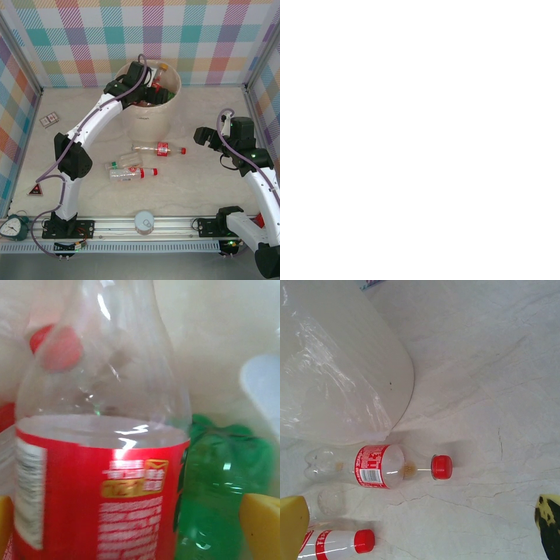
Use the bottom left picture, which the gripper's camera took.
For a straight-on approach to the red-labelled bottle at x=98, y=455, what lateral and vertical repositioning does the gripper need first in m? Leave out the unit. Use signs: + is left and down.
0.008, -0.033
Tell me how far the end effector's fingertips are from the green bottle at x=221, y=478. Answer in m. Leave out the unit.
0.053
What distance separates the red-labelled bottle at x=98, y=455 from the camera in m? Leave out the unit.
0.068
